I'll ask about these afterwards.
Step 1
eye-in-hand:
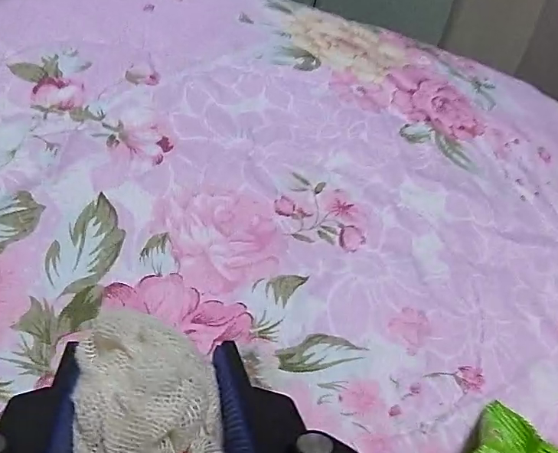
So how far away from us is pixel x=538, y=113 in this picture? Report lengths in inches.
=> About 15.0 inches
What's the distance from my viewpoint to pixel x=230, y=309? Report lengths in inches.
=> About 6.3 inches
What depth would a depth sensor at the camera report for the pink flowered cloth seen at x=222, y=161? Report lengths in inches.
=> About 8.3 inches
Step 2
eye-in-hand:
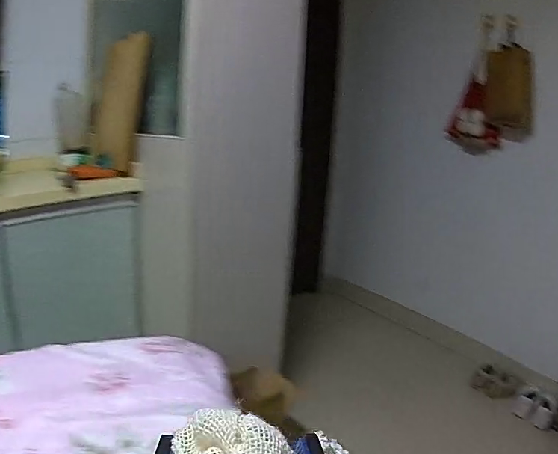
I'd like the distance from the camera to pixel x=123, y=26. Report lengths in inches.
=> About 50.2 inches
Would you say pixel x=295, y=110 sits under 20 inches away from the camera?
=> No
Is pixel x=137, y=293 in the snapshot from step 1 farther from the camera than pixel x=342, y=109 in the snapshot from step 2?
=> No
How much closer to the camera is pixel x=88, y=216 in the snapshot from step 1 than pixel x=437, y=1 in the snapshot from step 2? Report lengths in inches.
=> 69.6 inches
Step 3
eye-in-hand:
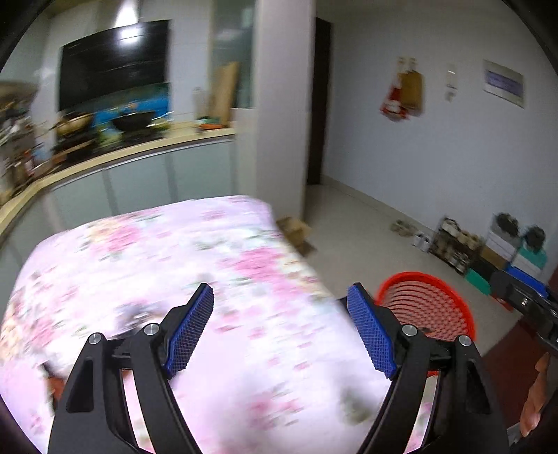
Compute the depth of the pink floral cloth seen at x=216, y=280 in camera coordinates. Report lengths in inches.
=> About 11.7 inches
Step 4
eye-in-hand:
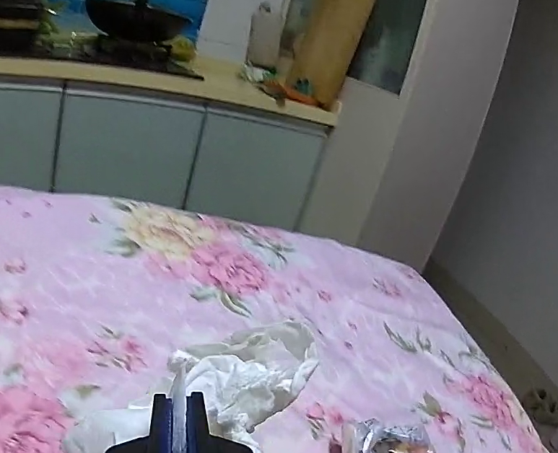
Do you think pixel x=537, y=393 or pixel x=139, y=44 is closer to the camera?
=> Pixel x=139, y=44
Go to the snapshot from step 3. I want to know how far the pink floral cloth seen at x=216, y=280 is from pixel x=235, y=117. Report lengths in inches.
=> About 40.8 inches
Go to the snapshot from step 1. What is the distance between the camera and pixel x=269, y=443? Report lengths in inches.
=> About 3.2 inches
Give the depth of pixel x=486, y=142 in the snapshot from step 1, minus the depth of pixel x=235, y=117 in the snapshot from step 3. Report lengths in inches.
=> -29.3 inches
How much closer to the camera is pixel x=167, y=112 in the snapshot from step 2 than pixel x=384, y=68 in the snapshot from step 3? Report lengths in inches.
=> 11.7 inches
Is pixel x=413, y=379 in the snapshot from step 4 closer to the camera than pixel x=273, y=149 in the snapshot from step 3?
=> Yes
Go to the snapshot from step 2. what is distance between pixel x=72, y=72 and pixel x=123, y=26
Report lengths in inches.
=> About 14.9 inches
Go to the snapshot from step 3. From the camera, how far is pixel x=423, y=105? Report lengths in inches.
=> About 49.5 inches
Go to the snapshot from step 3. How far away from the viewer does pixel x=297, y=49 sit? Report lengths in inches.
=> About 30.7 inches
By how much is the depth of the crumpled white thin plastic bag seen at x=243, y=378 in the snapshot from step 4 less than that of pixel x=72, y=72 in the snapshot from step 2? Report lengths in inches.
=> 55.2 inches
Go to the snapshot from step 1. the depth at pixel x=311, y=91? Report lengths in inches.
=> About 10.8 inches
